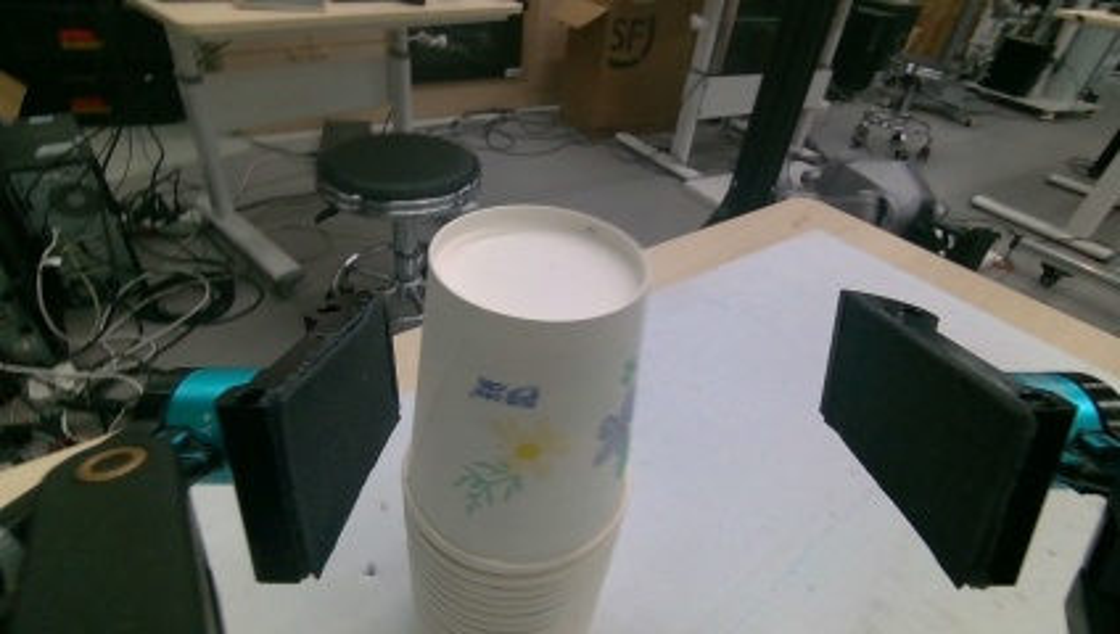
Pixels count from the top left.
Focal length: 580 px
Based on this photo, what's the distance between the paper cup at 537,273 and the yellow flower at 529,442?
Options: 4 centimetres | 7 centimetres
4 centimetres

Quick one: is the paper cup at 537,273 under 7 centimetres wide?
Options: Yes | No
Yes

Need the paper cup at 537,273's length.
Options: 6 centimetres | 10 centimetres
10 centimetres

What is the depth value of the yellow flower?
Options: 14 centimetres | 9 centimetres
14 centimetres

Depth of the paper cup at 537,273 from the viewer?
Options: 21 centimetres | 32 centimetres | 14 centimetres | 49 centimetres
14 centimetres

